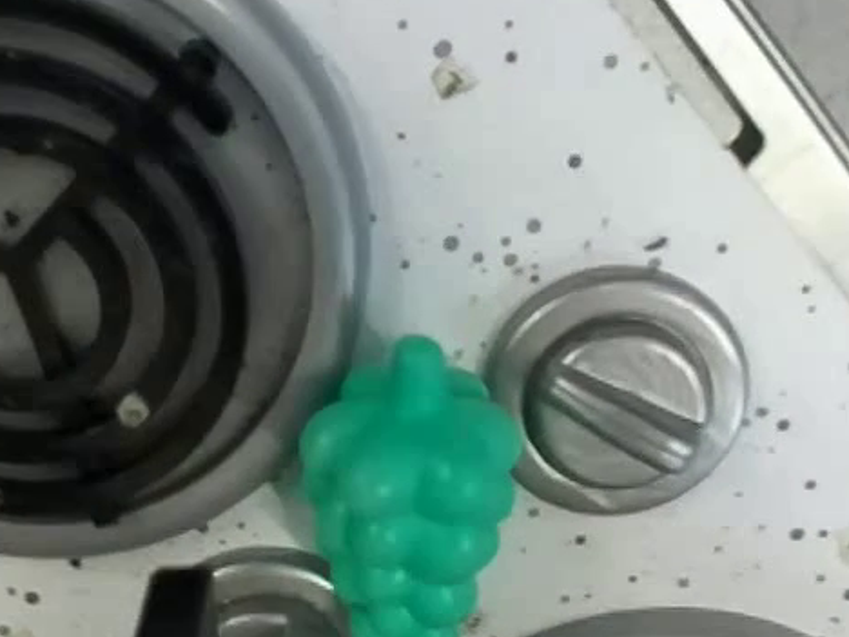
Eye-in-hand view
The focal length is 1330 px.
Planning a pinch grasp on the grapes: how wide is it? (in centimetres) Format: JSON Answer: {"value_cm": 4.4}
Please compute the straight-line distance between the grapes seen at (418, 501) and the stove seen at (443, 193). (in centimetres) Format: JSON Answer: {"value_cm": 6.2}
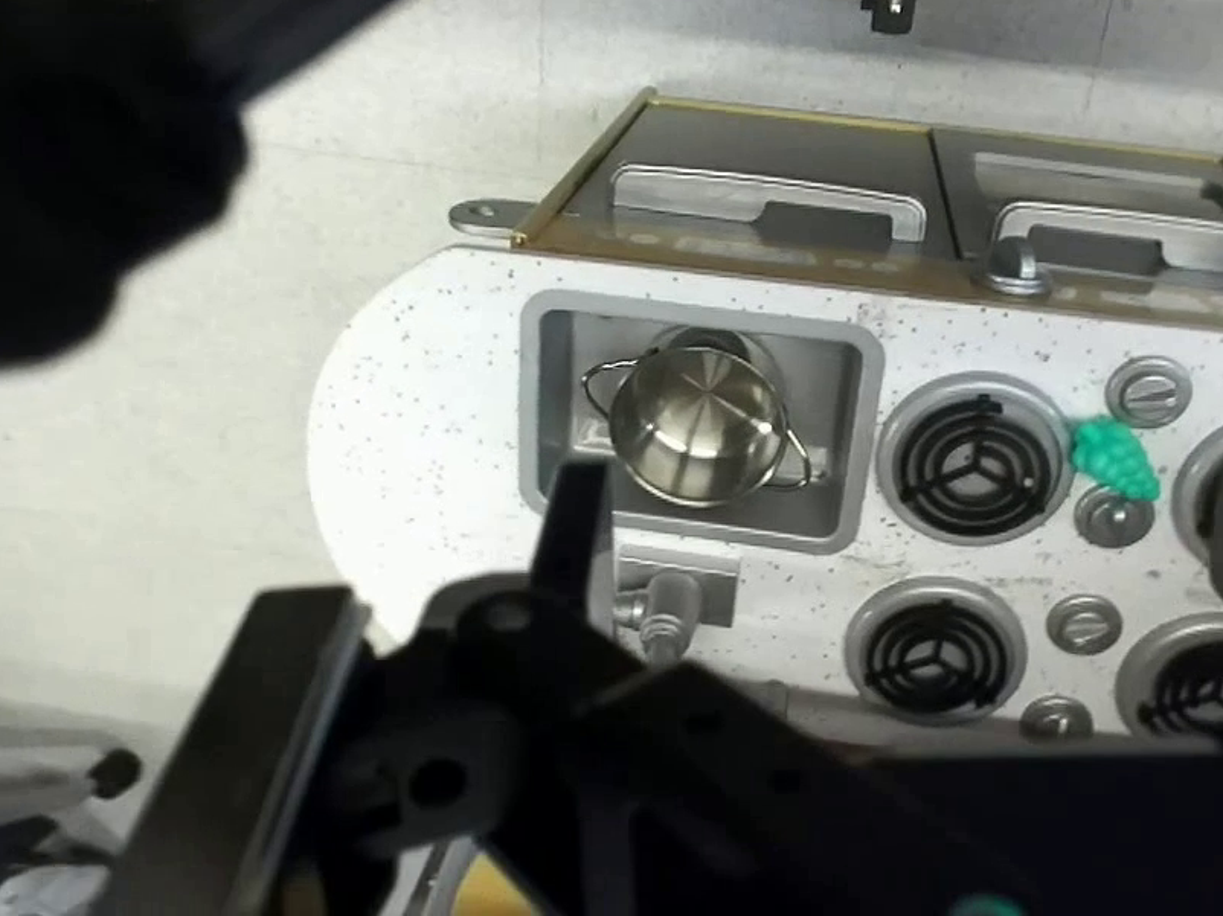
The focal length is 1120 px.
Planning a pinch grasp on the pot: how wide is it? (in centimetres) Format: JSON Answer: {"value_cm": 13.5}
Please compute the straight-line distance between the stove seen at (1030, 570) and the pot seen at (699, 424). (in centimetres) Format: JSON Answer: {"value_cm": 26.5}
